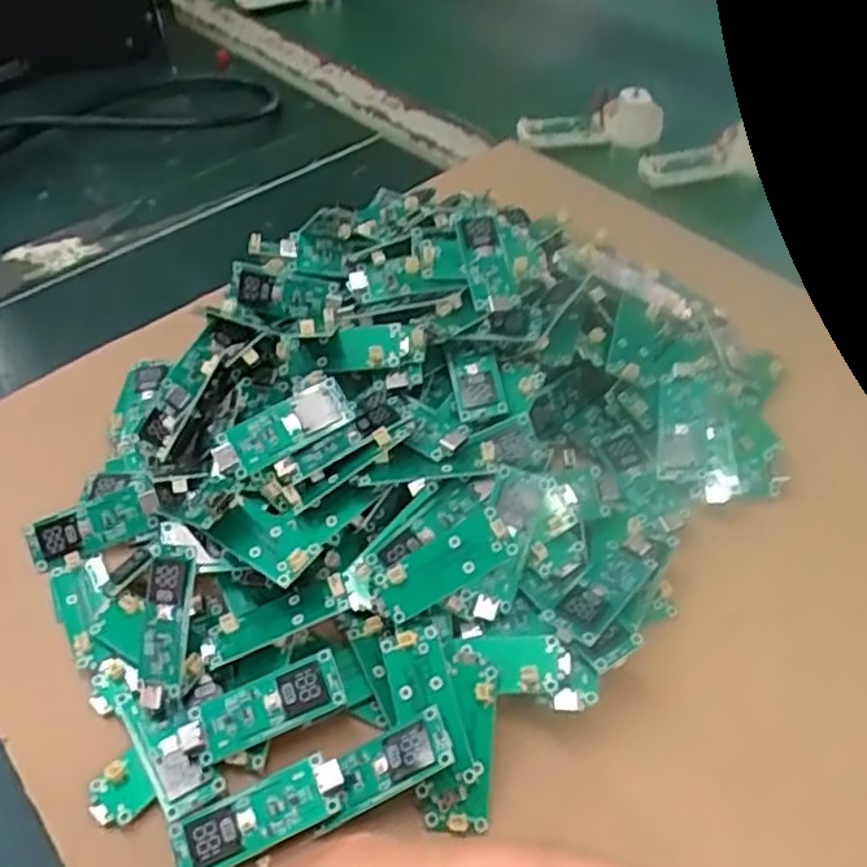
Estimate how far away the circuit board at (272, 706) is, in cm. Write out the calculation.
Opposite edges: (203, 737), (341, 676)
Real size ≈ 4.7 cm
Apparent size = √((341 - 203)² + (737 - 676)²) = 151 px
Focal length ≈ 800 px
Depth = focal length × real size / apparent size = 800 × 4.7 / 151 = 24.9 cm
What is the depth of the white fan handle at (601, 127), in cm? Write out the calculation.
Opposite edges: (519, 118), (663, 117)
Real size ≈ 9.4 cm
Apparent size = √((663 - 519)² + (118 - 117)²) = 144 px
Depth = focal length × real size / apparent size = 800 × 9.4 / 144 = 52.2 cm
